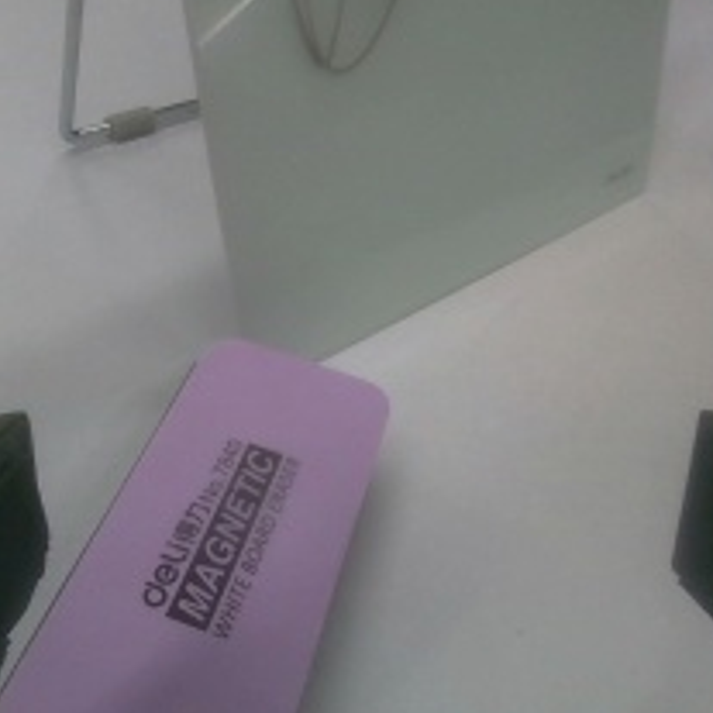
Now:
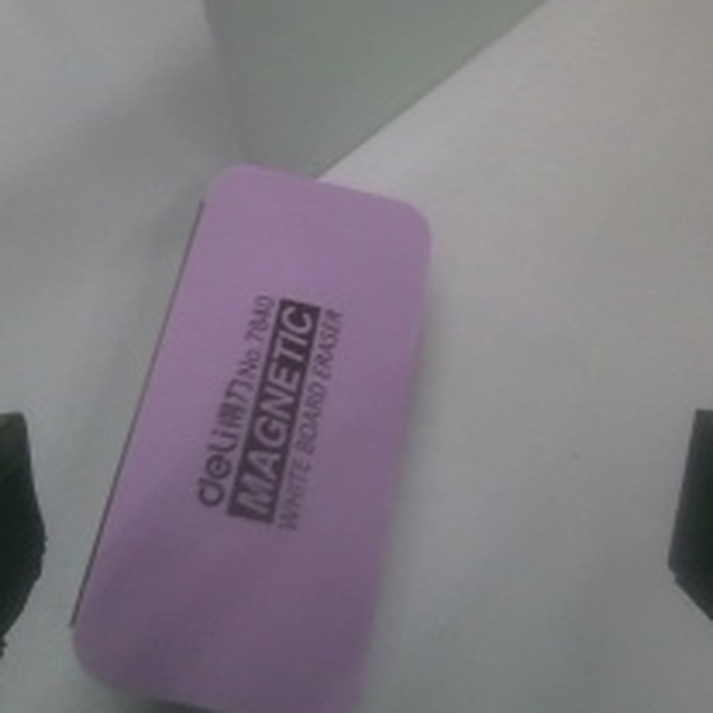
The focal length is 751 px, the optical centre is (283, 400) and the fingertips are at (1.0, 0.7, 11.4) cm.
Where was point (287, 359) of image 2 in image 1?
[246, 493]
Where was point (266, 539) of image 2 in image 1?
[199, 644]
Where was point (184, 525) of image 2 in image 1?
[125, 621]
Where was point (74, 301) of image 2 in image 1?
[71, 439]
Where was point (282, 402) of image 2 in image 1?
[235, 527]
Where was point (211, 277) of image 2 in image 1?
[190, 418]
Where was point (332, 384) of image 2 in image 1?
[282, 517]
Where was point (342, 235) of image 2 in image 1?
[311, 401]
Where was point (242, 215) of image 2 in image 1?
[226, 374]
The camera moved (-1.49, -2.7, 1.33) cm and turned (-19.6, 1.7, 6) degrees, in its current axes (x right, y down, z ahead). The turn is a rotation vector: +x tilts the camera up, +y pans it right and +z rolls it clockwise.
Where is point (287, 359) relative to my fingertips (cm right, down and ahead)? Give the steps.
In image 1: (246, 493)
Lens distortion: small
Without the rotation = (246, 493) rotated by (19.6, -1.7, -6) degrees = (219, 238)
Disparity in y = 238 - 359 = -121 px
Pixels from centre = 238 - 400 = -162 px
Depth = (focal length · move down - pixels from centre · move ahead) / disparity = (751 · (-2.7) - (-162) · 1.33) / (-121) = (-2027.7 - (-215.46)) / (-121) = -1812.24 / (-121) = 15.0 cm
Right of the camera = (x - centre x) · depth / focal length = (287 - 283) · 15.0 / 751 = 0.1 cm
Down from the camera = (y - centre y) · depth / focal length = (359 - 400) · 15.0 / 751 = -0.8 cm
Offset = (right, down, depth) - fingertips = (0.1, -0.8, 15.0) - (1.0, 0.7, 11.4) = (-0.9, -1.5, 3.6) cm
Is that point where the fingertips would close? no
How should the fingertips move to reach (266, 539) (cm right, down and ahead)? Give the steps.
In image 1: (199, 644)
Lens distortion: small
Without the rotation = (199, 644) rotated by (19.6, -1.7, -6) degrees = (193, 388)
Disparity in y = 388 - 539 = -151 px
Pixels from centre = 388 - 400 = -12 px
Depth = (focal length · move down - pixels from centre · move ahead) / disparity = (751 · (-2.7) - (-12) · 1.33) / (-151) = (-2027.7 - (-15.96)) / (-151) = -2011.74 / (-151) = 13.3 cm
Right of the camera = (x - centre x) · depth / focal length = (266 - 283) · 13.3 / 751 = -0.3 cm
Down from the camera = (y - centre y) · depth / focal length = (539 - 400) · 13.3 / 751 = 2.5 cm
Offset = (right, down, depth) - fingertips = (-0.3, 2.5, 13.3) - (1.0, 0.7, 11.4) = (-1.3, 1.8, 1.9) cm
Is that point where the fingertips would close? no
